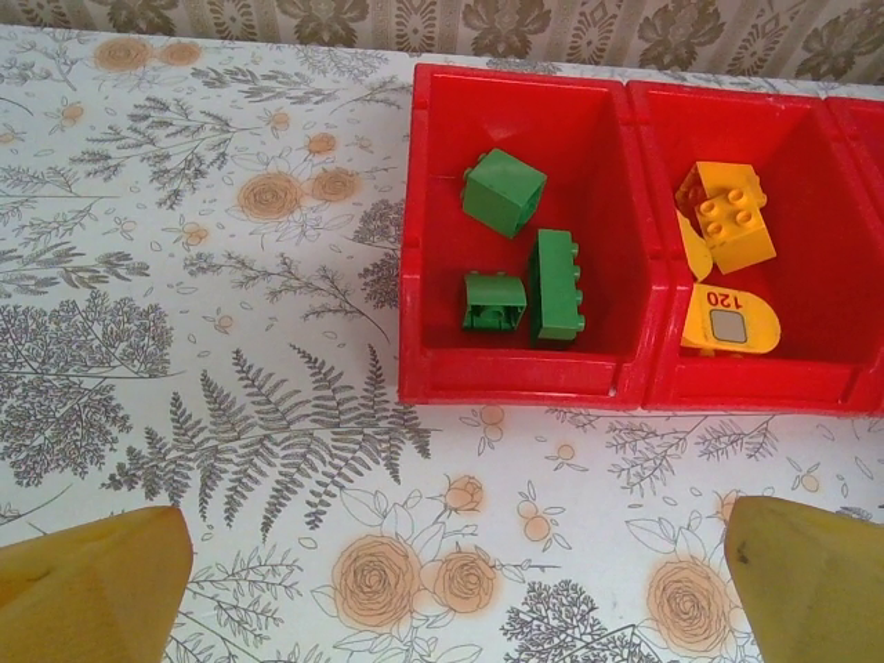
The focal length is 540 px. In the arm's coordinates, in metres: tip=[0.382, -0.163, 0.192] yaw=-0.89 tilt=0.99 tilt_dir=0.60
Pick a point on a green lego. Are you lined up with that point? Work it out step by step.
Green lego: pixel (502, 192)
Where the gripper would land if lowered straight down: (414, 602)
Gap right in the picture ≈ 0.046 m
Gap up in the picture ≈ 0.214 m
Picture right, in the arm's axes = (cos(yaw), sin(yaw)) = (cos(-0.89), sin(-0.89)) = (0.629, -0.777)
Picture up, in the arm's axes = (-sin(yaw), cos(yaw)) = (0.777, 0.629)
Move = gap right × picture right + gap up × picture up = 0.046 × (0.629, -0.777) + 0.214 × (0.777, 0.629) = (0.195, 0.099) m
Target = tip + move = (0.382, -0.163) + (0.195, 0.099) = (0.577, -0.064) m
Length of the move = √(0.195² + 0.099²) = 0.219 m
Lined up (within 0.02 m)? 0.219 ≥ 0.02, so no
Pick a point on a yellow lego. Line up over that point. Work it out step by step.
Yellow lego: pixel (732, 224)
Where the gripper would land if lowered straight down: (414, 602)
Gap right in the picture ≈ 0.179 m
Gap up in the picture ≈ 0.192 m
Picture right, in the arm's axes = (cos(yaw), sin(yaw)) = (cos(-0.89), sin(-0.89)) = (0.629, -0.777)
Picture up, in the arm's axes = (-sin(yaw), cos(yaw)) = (0.777, 0.629)
Move = gap right × picture right + gap up × picture up = 0.179 × (0.629, -0.777) + 0.192 × (0.777, 0.629) = (0.262, -0.018) m
Target = tip + move = (0.382, -0.163) + (0.262, -0.018) = (0.644, -0.181) m
Length of the move = √(0.262² + (-0.018)²) = 0.263 m
Lined up before the move (within 0.02 m)? 0.263 ≥ 0.02, so no
